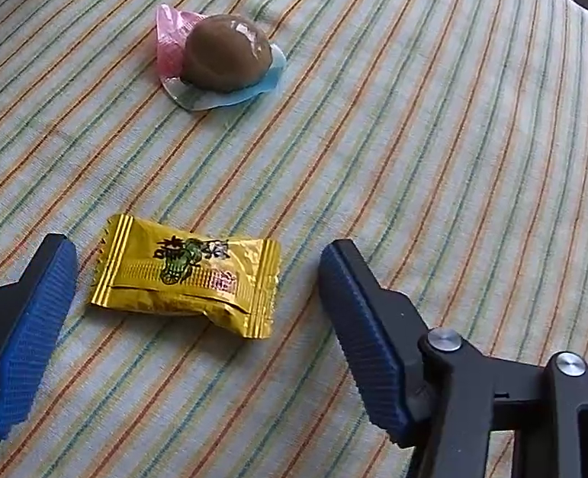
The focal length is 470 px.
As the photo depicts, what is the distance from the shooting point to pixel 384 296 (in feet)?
0.331

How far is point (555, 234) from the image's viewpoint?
0.142m

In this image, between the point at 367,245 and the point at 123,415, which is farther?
the point at 367,245

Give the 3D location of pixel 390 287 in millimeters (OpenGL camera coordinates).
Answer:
(27, -14, -128)

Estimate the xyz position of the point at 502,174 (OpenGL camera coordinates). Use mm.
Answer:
(71, 18, -147)

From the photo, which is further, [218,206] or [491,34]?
[491,34]

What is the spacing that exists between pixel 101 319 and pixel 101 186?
0.039 metres

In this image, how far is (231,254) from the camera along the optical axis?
11.9 cm

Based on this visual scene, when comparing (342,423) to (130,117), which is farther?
(130,117)

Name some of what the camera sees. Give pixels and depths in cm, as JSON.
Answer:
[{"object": "yellow candy packet", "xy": [187, 275], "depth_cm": 11.2}, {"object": "brown jelly cup", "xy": [226, 60], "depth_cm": 13.2}]

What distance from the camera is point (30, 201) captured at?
119 mm

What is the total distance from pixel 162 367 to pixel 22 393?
1.55 inches

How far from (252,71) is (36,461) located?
12.6 centimetres

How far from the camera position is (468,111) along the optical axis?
0.507 feet

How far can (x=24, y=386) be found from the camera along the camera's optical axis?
0.076 metres

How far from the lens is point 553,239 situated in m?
0.142

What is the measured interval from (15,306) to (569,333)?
0.498 feet

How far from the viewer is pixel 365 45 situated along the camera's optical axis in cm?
15.8
